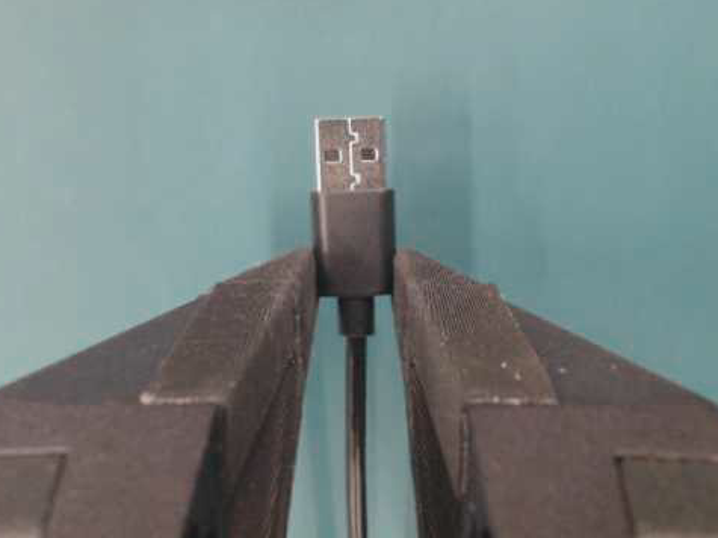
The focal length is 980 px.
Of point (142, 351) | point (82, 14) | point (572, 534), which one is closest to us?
point (572, 534)

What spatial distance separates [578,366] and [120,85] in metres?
0.115

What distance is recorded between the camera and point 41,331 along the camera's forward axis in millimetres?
181

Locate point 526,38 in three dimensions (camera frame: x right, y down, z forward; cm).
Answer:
(3.2, -4.4, 18.9)

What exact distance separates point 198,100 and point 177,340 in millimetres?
89

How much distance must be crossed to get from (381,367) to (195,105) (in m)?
0.060

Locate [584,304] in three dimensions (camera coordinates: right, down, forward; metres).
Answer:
(0.044, 0.007, 0.191)

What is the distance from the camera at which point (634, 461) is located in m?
0.078

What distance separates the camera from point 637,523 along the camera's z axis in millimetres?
71

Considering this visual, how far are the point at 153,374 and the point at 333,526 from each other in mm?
104

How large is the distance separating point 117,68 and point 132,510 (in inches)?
4.91

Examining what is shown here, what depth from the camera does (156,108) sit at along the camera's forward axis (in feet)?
0.595

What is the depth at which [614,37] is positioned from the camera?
0.191 m

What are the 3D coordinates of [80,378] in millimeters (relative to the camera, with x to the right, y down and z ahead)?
(-26, 10, 90)

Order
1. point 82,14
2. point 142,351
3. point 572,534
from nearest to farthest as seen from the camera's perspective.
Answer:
point 572,534 < point 142,351 < point 82,14

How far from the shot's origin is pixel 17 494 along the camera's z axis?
7.2 centimetres

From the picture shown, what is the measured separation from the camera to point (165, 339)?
103mm

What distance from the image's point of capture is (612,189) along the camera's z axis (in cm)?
19.1

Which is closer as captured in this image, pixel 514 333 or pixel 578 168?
pixel 514 333

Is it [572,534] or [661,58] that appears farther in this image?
[661,58]

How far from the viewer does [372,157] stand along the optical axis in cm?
16.5

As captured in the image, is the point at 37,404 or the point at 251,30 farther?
the point at 251,30

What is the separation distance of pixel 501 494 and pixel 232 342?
0.127 ft
